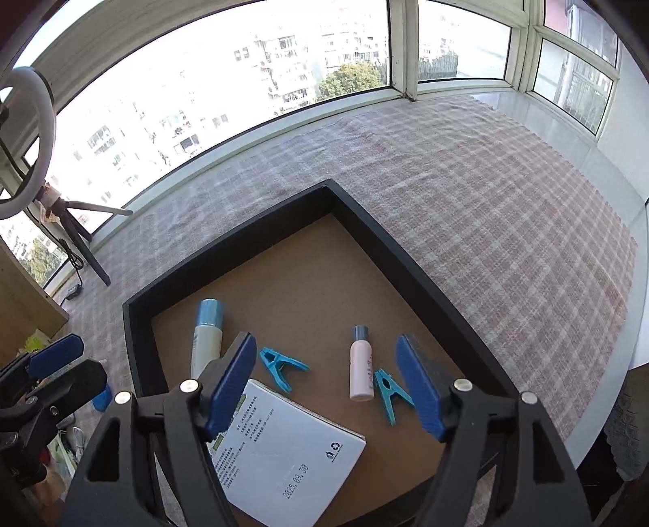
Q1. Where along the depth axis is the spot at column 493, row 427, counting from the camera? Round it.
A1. 0.06 meters.

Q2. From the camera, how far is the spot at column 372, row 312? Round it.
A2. 0.25 meters.

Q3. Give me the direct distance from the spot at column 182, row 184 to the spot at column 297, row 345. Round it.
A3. 0.40 meters.

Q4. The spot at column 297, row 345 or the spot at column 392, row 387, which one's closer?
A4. The spot at column 392, row 387.

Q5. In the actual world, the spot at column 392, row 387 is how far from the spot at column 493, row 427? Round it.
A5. 0.15 meters.

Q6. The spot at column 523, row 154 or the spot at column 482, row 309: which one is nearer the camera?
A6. The spot at column 482, row 309.

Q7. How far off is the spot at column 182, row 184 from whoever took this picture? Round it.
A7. 0.42 meters.

